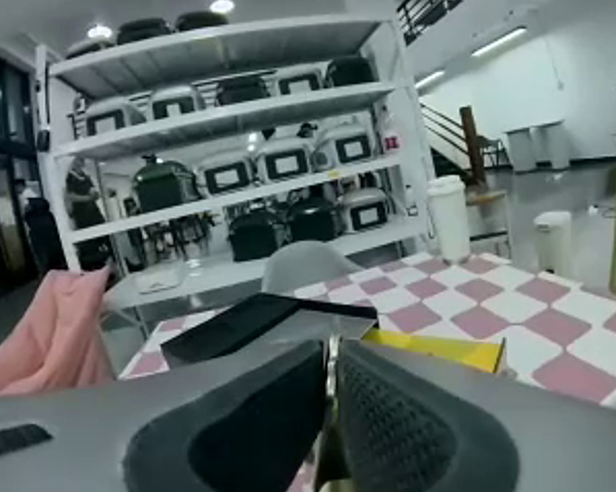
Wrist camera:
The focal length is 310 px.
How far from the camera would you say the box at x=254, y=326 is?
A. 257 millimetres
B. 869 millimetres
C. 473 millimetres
C.
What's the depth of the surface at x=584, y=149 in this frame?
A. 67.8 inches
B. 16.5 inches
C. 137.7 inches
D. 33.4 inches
C.
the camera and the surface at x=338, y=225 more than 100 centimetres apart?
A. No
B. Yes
B.
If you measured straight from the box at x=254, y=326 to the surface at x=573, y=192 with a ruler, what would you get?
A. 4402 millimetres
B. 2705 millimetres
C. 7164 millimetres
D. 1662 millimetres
A.
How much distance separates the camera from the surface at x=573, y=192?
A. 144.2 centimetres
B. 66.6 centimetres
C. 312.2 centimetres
C.
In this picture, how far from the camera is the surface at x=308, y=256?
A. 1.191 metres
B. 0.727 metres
A.
